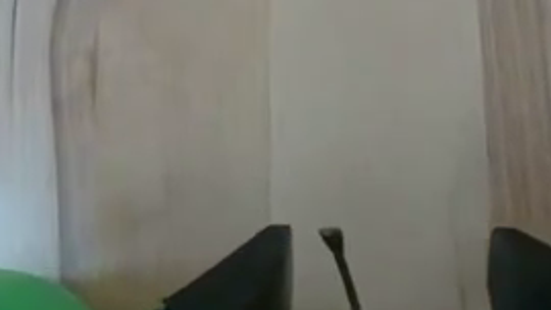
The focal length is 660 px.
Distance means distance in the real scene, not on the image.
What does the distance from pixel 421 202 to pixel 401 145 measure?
0.040 ft

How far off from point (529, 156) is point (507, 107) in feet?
0.034

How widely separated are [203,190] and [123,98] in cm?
3.1

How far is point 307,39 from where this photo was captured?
142 mm

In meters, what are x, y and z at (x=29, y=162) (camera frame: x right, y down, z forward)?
(-0.060, 0.002, 0.168)

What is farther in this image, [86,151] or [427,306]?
[86,151]

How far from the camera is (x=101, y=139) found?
0.160 m

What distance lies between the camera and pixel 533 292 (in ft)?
0.273

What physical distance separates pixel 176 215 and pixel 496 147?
71 millimetres

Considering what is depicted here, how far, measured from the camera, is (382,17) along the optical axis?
13.6cm

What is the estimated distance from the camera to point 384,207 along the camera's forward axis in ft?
0.431

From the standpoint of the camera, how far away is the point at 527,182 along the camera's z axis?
12.1 centimetres

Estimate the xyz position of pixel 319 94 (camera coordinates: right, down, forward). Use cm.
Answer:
(0.9, -1.3, 14.0)

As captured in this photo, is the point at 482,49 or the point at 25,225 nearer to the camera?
the point at 482,49

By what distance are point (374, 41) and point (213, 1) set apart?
0.040 metres

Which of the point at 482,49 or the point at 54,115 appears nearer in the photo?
the point at 482,49

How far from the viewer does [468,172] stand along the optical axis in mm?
126

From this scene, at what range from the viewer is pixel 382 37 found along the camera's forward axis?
0.445 feet

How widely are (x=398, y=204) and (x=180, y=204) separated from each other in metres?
0.049

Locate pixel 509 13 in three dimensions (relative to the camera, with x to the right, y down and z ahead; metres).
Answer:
(0.046, -0.028, 0.126)

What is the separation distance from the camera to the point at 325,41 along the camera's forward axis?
0.461ft
